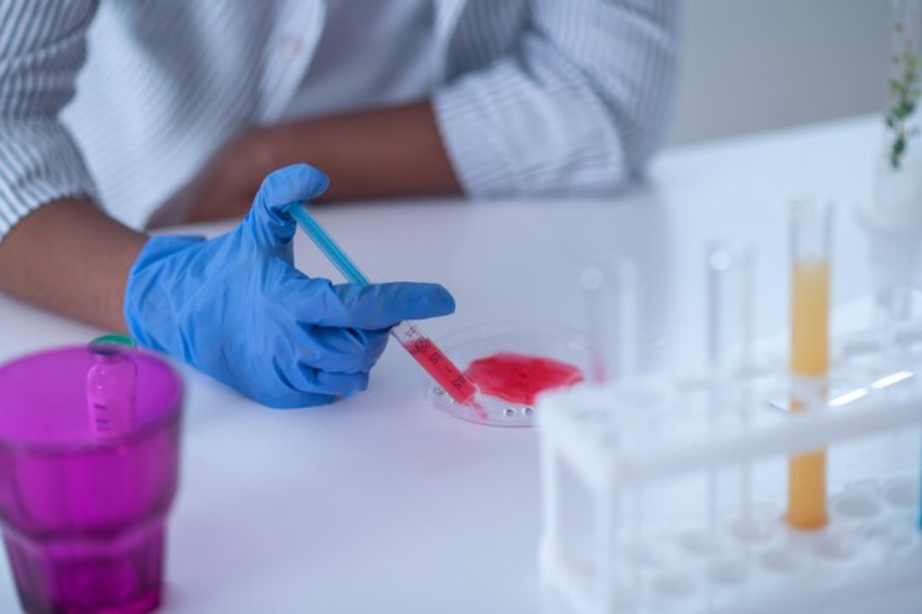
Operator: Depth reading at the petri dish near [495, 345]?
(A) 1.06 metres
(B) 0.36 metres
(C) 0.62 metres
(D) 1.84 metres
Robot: A
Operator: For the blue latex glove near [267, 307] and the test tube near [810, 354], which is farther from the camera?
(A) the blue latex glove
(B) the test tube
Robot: A
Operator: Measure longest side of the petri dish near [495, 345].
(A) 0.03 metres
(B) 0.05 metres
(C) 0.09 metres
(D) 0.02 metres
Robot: C
